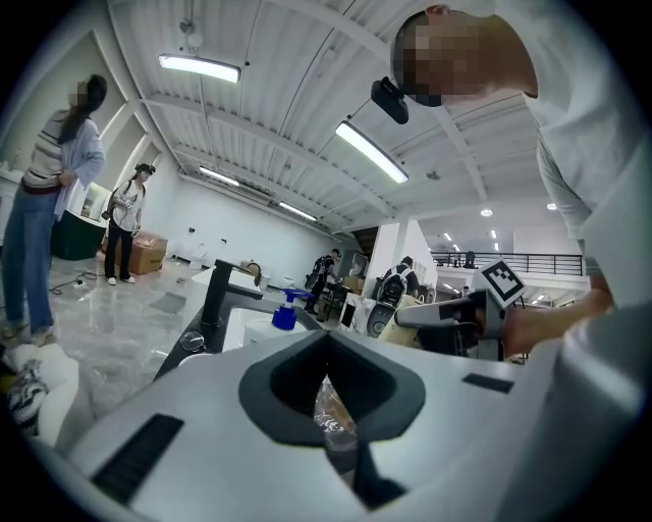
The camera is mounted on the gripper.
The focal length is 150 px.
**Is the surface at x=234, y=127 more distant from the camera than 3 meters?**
no

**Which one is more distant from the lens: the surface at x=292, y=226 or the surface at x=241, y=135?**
the surface at x=292, y=226

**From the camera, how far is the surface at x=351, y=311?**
2.79 meters

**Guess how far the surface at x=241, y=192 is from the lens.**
3.80 meters

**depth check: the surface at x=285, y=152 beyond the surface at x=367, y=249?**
no

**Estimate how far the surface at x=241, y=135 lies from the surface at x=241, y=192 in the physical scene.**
1.93 meters

